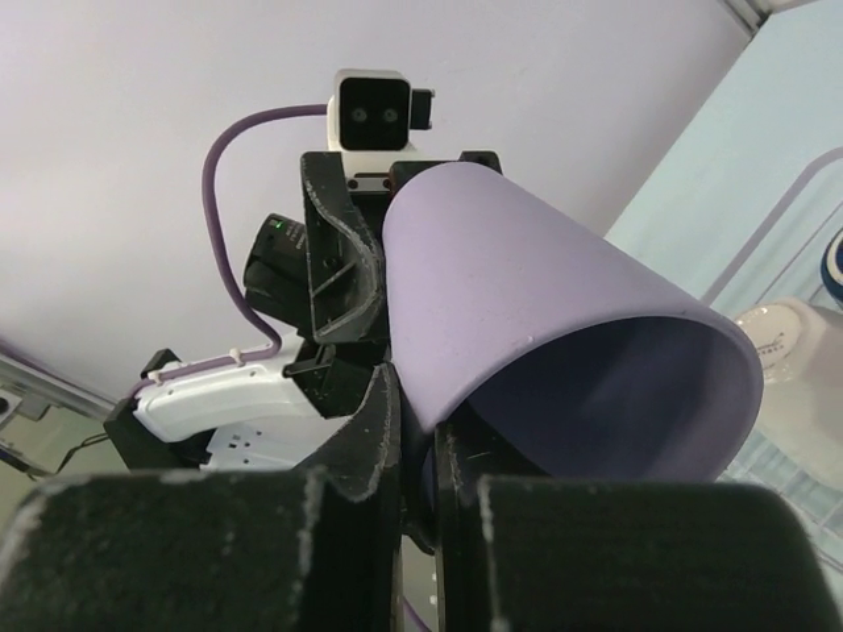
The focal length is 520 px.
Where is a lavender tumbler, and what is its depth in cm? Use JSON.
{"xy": [603, 371], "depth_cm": 16.9}
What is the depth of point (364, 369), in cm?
37.1
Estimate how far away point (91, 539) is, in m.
0.032
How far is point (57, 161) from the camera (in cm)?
67.6
